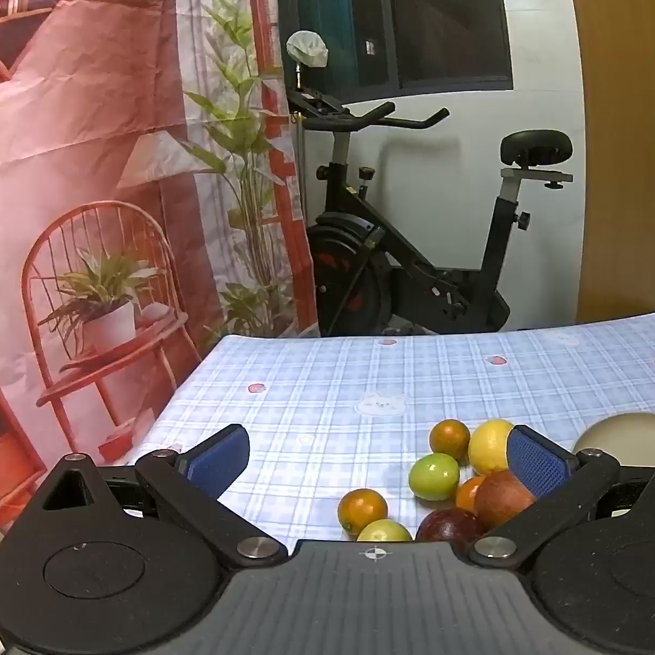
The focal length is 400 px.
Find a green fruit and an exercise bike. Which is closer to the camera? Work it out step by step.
Green fruit: at (433, 478), depth: about 32.9 cm
Exercise bike: at (361, 288), depth: about 135.0 cm
Comparison: 32.9 < 135.0
Closer to the camera: green fruit
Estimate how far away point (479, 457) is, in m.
0.342
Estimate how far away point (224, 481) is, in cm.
11.4
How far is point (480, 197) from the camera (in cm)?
128.4
